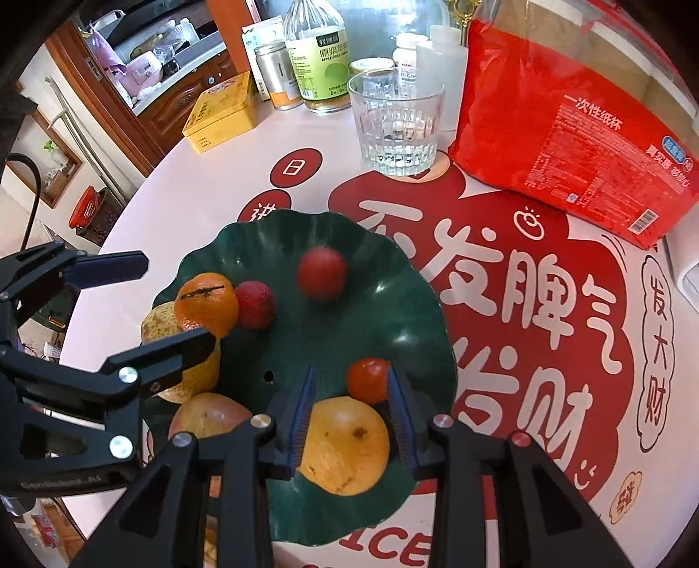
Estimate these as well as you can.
**Tell me how far into the scene the yellow fruit at pixel (344, 445) sits, measured from the camera. In centimeters, please. Number only.**
11.1

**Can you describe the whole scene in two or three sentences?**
A black gripper reaches over a table with a pink and red cover printed with white Chinese characters. Below it is a dark green dish with a wavy rim holding several red, orange and yellow fruits. A drinking glass, bottles, a yellow box and a red plastic package stand toward the far side of the table.

**Before I pick it up, is the blurred red fruit at pixel (321, 272) wider than 2 centimeters? Reply YES or NO.**
YES.

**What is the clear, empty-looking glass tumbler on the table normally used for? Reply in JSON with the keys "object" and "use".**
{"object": "glass tumbler", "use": "holding drinks"}

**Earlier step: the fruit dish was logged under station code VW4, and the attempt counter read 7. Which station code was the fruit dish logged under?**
Station code VW4

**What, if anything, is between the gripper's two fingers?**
A round yellow fruit and a small orange-red fruit appear between the open fingers, but it isn't clear that either is being gripped.

